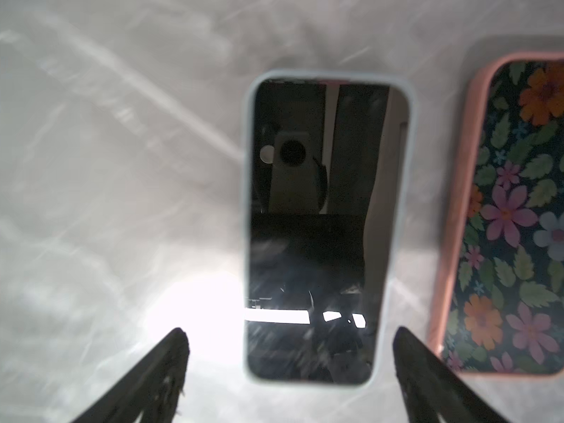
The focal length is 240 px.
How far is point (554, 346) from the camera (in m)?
0.128
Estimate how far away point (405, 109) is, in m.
0.115
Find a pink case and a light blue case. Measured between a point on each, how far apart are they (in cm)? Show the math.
Pink case: at (533, 219), depth ≈ 11.6 cm
Light blue case: at (314, 226), depth ≈ 12.4 cm
Difference across the image ≈ 10.6 cm
Depth difference = 12.4 − 11.6 = 0.8 cm
Straight-line distance = √(difference across the image² + depth difference²) = √(10.6² + 0.8²) = 10.6 cm
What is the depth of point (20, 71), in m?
0.114
